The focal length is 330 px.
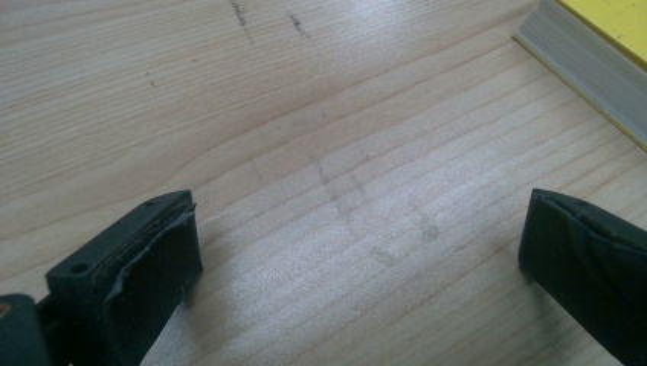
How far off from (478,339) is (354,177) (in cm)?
5.7

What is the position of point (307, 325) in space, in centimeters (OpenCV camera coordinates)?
(-0.4, 3.9, 8.9)

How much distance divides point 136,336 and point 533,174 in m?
0.119

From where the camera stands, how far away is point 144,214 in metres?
0.071

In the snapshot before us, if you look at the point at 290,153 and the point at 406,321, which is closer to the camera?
the point at 406,321

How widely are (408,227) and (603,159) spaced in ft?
0.240

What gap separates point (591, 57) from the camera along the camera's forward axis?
0.115 m

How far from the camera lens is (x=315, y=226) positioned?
101mm

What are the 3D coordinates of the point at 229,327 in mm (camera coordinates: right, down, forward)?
(-25, 39, 89)

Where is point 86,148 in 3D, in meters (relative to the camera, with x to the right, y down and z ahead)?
(-0.082, -0.012, 0.114)

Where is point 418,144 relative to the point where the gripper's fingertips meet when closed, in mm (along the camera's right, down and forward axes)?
(23, -20, 1)

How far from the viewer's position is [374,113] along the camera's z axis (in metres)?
0.119

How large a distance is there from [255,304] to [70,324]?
4.6 cm

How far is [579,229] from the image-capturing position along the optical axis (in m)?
0.069

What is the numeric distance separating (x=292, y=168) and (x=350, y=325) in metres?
0.051

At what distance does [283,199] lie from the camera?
10.5 centimetres

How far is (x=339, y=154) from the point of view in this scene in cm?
11.2

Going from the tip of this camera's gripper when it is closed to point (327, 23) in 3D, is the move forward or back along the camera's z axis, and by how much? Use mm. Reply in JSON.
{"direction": "forward", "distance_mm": 28}

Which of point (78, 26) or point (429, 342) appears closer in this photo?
point (429, 342)

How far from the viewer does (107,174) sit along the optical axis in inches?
4.31

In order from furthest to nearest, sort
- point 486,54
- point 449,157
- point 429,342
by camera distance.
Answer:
point 486,54 → point 449,157 → point 429,342

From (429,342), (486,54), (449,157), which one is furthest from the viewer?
(486,54)

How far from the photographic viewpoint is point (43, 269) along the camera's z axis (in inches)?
3.78

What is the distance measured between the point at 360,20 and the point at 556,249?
0.374 feet

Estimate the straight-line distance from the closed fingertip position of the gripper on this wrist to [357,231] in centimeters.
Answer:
1.4

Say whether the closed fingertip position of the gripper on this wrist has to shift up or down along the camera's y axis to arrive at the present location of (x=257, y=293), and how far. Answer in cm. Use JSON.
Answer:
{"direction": "down", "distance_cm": 2.5}
